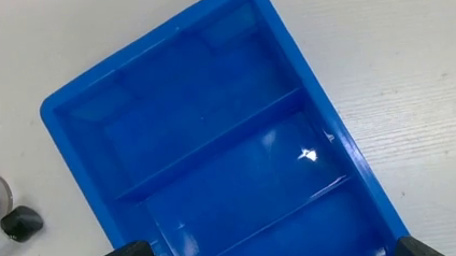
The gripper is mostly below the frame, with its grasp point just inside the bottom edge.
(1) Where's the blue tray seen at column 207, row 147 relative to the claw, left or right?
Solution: left
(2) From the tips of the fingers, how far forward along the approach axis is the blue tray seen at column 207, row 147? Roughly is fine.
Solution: approx. 17 cm
